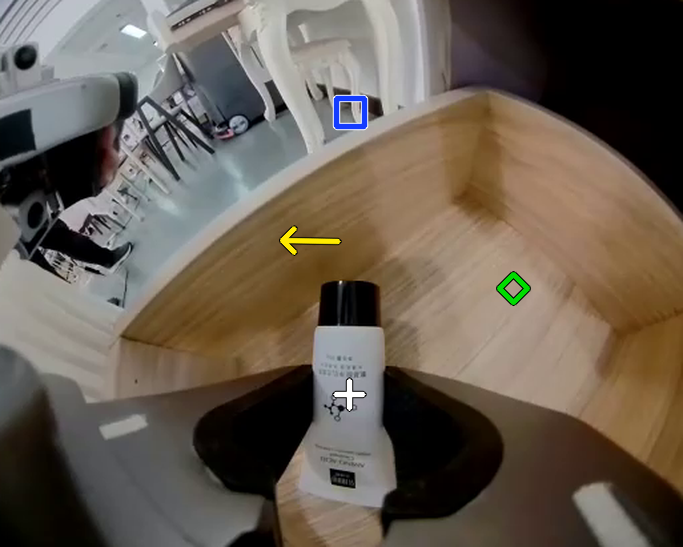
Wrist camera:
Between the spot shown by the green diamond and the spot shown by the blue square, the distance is 124.1 centimetres.
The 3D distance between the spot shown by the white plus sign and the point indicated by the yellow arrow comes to 8.3 centimetres.
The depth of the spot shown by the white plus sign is 8.5 centimetres.
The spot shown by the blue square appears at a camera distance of 95.8 centimetres.
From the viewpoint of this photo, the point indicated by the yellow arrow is 10.2 centimetres away.
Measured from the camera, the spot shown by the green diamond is 12.6 centimetres away.
